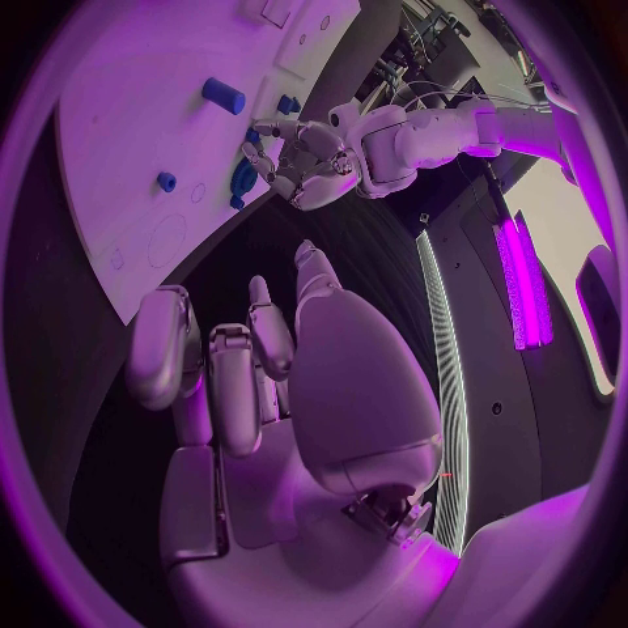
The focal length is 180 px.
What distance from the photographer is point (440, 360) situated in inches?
65.41

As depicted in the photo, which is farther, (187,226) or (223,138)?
(187,226)

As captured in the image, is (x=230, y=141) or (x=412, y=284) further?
(x=412, y=284)

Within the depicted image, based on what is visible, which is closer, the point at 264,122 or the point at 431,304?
the point at 264,122

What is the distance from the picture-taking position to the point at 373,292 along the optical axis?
1.217 m

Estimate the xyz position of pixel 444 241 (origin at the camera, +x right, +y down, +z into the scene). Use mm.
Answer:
(2196, -945, 2271)

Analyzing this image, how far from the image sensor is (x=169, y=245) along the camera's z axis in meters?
0.183

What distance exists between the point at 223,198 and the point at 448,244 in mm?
3138

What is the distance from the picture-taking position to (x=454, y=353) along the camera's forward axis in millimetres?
1629

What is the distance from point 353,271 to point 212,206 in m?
1.024

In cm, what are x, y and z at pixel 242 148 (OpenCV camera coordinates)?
(-9.6, -19.1, 20.0)

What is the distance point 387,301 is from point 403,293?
43.0 cm

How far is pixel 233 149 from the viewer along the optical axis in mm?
190

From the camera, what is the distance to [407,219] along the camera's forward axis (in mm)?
2633

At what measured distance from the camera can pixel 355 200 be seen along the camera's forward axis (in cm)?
165.1

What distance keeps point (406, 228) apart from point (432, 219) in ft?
1.799

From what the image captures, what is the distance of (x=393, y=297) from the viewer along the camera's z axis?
4.614ft
